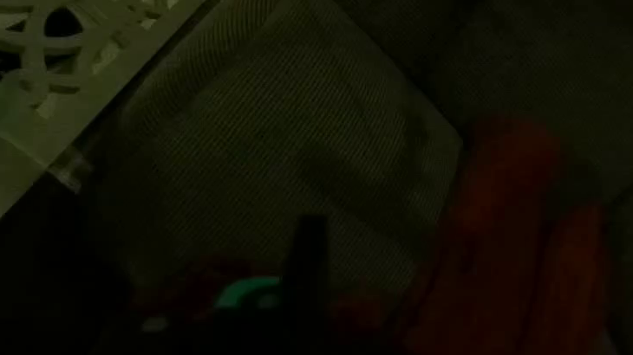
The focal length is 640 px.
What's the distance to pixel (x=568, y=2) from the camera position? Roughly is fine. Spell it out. Seven hundred sixty-two millimetres
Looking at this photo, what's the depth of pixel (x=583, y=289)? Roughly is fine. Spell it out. Seven hundred twenty-eight millimetres
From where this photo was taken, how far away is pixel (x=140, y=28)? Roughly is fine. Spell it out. Eight hundred forty-six millimetres
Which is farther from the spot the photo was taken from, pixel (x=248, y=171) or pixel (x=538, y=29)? Pixel (x=538, y=29)
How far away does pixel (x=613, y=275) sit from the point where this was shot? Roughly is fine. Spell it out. Eight hundred nine millimetres
